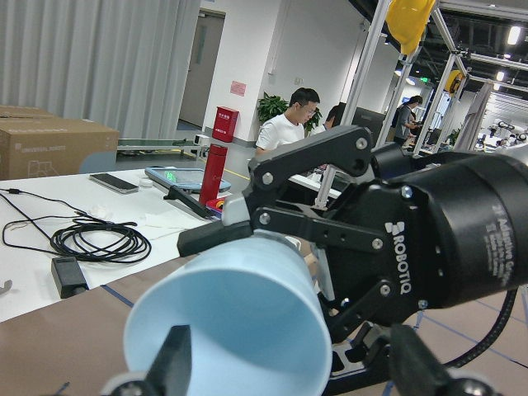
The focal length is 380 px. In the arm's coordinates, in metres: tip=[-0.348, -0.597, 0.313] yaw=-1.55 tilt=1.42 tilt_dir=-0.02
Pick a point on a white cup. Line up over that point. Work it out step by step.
White cup: at (244, 296)
Spot straight below the gripper: below the picture
Gap right in the picture ≈ -0.021 m
Gap up in the picture ≈ 0.054 m
Picture right, in the arm's axes = (cos(yaw), sin(yaw)) = (cos(-1.55), sin(-1.55)) = (0.021, -1.000)
Picture up, in the arm's axes = (-sin(yaw), cos(yaw)) = (1.000, 0.021)
Move = gap right × picture right + gap up × picture up = -0.021 × (0.021, -1.000) + 0.054 × (1.000, 0.021) = (0.054, 0.022) m
Goal = tip + move = (-0.348, -0.597) + (0.054, 0.022) = (-0.294, -0.575) m
Distance to move = √(0.054² + 0.022²) = 0.058 m
Lined up already (within 0.02 m)? 0.058 ≥ 0.02, so no
